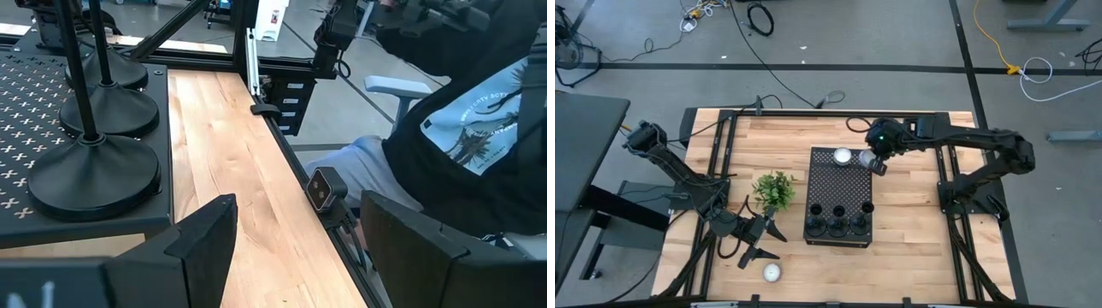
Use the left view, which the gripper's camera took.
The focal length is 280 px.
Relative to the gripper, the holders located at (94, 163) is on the left.
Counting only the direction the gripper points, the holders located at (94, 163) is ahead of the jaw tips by 43 mm.
